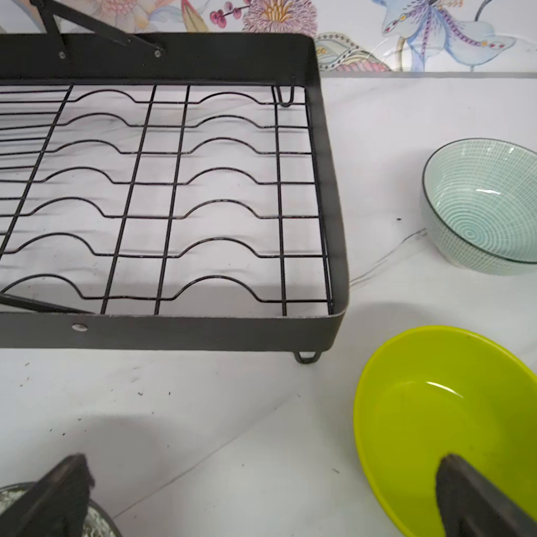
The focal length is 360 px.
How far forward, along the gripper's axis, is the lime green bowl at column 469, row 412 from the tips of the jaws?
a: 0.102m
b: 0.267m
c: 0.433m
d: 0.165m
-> a
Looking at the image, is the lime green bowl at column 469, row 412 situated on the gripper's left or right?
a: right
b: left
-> a
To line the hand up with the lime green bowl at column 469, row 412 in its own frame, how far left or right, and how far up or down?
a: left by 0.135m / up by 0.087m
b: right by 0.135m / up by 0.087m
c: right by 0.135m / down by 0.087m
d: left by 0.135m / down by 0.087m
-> c
